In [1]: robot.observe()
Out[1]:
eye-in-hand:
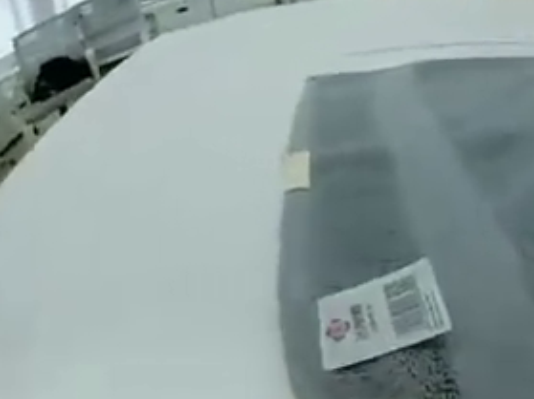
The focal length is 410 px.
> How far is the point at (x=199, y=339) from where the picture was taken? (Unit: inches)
It's about 6.7 inches away.
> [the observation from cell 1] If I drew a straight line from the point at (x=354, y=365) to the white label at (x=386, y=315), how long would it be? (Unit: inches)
Approximately 0.9 inches.
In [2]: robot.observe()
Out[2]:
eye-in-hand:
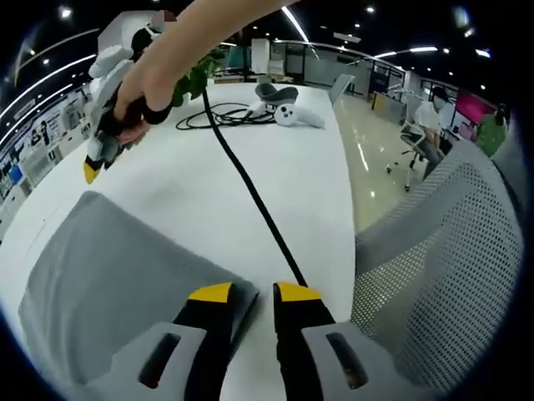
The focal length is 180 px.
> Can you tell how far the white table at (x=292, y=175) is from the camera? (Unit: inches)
The depth is 10.7 inches.
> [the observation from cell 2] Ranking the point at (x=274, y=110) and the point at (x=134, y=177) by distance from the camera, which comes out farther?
The point at (x=274, y=110).
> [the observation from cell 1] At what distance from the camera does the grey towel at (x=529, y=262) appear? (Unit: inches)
About 5.5 inches from the camera.
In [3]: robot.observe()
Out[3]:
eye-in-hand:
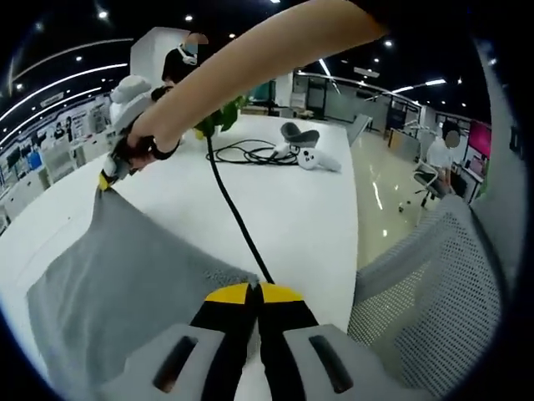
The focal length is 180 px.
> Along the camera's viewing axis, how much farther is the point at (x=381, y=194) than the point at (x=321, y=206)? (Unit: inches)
My estimate is 68.7 inches.
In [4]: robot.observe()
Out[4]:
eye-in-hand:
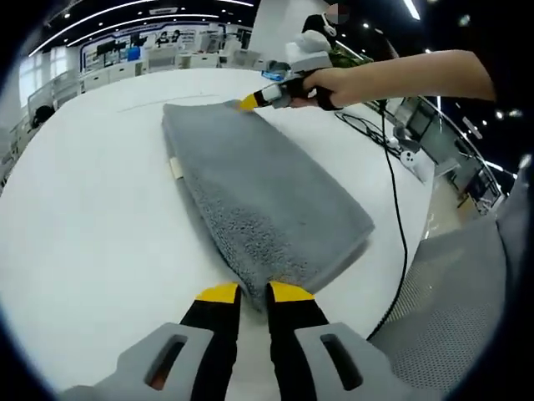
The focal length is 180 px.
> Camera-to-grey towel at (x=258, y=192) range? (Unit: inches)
It's roughly 6.6 inches from the lens.
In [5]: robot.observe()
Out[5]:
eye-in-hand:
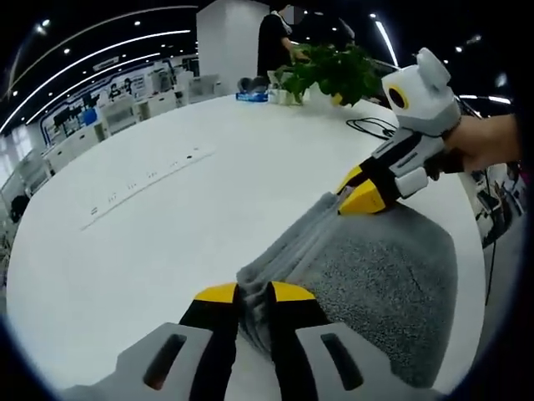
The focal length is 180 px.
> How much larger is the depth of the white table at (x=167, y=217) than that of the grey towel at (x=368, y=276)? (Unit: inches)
Roughly 2.9 inches farther from the camera.
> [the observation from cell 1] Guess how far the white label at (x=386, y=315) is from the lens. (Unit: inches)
Somewhere near 5.6 inches.
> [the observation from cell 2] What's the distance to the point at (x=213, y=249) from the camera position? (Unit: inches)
Around 6.9 inches.
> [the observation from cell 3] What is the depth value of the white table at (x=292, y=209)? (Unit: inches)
Maybe 13.3 inches.
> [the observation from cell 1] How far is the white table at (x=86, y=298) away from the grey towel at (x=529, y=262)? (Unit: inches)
Roughly 8.9 inches in a straight line.
